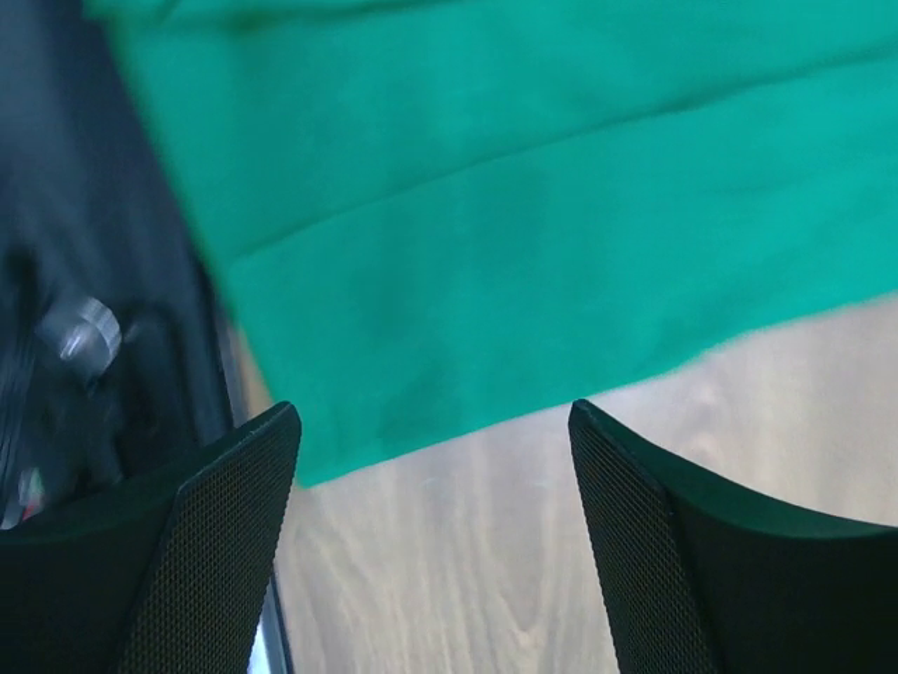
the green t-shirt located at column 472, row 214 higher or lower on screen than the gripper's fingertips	higher
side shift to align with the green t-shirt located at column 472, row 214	0.5 inches to the right
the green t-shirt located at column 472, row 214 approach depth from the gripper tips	3.3 inches
